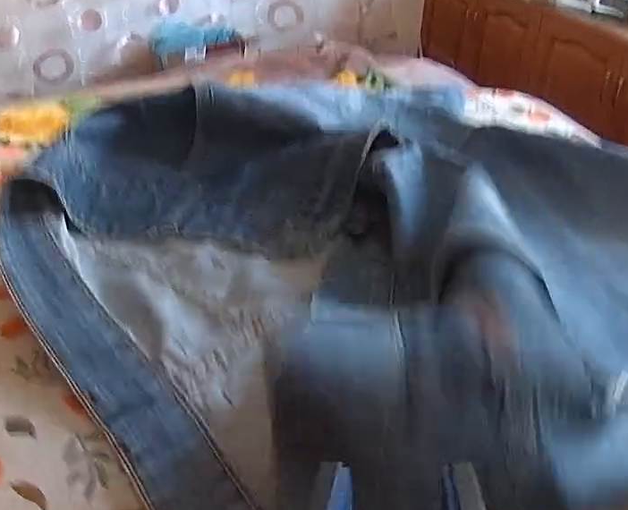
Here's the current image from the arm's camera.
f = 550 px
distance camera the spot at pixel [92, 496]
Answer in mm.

211 mm

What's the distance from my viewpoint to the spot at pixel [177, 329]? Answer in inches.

11.3 in

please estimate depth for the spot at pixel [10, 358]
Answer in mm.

275 mm

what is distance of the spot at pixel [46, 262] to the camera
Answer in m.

0.307 m

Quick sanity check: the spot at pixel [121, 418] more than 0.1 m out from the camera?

yes

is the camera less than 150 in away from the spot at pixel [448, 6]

yes

